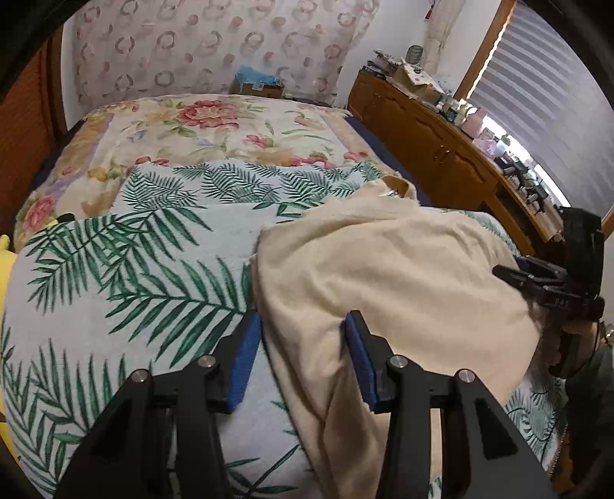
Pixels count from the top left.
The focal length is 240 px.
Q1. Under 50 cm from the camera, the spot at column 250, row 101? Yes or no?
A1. No.

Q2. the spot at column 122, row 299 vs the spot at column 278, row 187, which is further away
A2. spot at column 278, row 187

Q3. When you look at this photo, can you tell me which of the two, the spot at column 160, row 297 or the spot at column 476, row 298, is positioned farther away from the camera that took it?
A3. spot at column 476, row 298

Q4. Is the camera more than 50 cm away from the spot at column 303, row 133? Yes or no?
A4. Yes.

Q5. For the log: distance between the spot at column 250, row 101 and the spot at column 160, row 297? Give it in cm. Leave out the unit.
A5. 114.4

